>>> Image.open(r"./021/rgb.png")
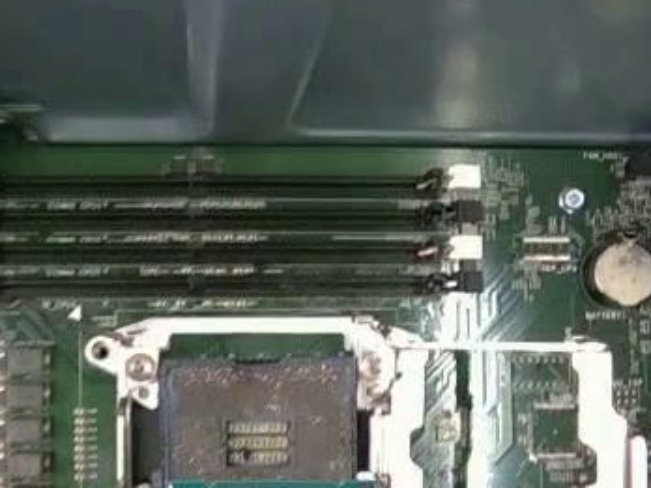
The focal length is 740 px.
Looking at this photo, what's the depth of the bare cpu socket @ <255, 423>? ~8.5in.
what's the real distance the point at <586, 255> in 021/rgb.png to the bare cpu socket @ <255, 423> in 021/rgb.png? ~4.6in.
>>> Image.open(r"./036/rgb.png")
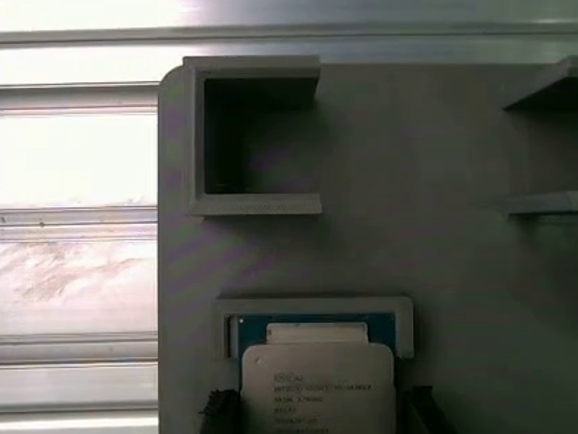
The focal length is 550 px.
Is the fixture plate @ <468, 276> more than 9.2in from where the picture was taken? No.
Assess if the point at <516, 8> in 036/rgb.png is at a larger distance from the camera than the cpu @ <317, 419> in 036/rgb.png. Yes.
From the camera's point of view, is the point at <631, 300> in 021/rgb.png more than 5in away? Yes.
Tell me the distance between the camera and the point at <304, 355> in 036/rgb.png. ~6.0in.
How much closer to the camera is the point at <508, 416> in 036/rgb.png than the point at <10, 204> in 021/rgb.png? 1.8in.
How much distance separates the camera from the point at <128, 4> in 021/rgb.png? ~5.7in.
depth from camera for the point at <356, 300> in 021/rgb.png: ~9.0in.
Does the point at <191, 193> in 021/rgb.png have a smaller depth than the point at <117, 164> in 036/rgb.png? No.
